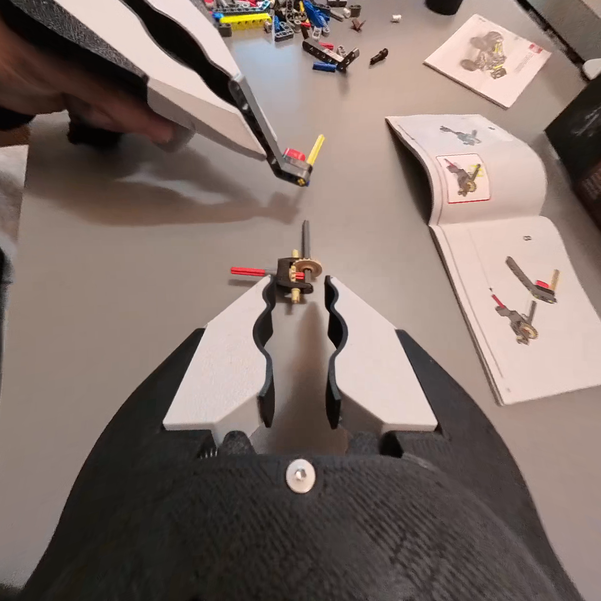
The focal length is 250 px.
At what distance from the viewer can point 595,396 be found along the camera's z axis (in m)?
0.168

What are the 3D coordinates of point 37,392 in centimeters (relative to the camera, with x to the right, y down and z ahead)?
(-14.8, 5.2, 14.2)

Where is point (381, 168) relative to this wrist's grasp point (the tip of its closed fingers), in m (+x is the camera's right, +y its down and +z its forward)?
(0.072, -0.102, 0.070)

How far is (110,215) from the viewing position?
0.184m

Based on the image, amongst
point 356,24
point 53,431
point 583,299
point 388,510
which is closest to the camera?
point 388,510

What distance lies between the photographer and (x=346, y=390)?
0.071 meters

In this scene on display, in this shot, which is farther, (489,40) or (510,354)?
(489,40)

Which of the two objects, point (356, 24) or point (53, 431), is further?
point (356, 24)

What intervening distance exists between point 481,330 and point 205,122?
0.216 m

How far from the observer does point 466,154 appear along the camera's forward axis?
20.8cm

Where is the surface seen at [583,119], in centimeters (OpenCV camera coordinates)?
(24.8, -15.9, 22.1)

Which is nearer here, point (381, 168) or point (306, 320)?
point (306, 320)

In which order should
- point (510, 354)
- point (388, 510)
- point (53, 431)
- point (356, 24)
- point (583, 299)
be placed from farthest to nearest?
point (356, 24) → point (583, 299) → point (510, 354) → point (53, 431) → point (388, 510)

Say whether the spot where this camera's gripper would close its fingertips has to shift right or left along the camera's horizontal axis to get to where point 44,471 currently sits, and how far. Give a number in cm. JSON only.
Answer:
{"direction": "left", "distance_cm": 13.2}

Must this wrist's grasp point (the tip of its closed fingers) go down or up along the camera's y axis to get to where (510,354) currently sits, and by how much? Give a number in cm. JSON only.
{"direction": "down", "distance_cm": 5.1}

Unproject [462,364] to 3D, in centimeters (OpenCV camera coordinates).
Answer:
(10.9, 4.3, 16.9)

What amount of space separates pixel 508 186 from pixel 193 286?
0.844ft

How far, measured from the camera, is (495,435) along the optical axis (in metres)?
0.061

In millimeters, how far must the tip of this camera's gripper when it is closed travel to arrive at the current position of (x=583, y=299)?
220

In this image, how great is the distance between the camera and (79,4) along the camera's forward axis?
0.353 feet

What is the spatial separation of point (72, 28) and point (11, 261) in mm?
192

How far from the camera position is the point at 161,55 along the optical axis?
0.401ft

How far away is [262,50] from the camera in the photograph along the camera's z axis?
26.6 cm

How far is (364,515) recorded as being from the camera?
0.045 metres

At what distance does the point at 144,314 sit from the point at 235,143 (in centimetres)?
11.9

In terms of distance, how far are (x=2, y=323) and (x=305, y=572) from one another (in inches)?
9.60
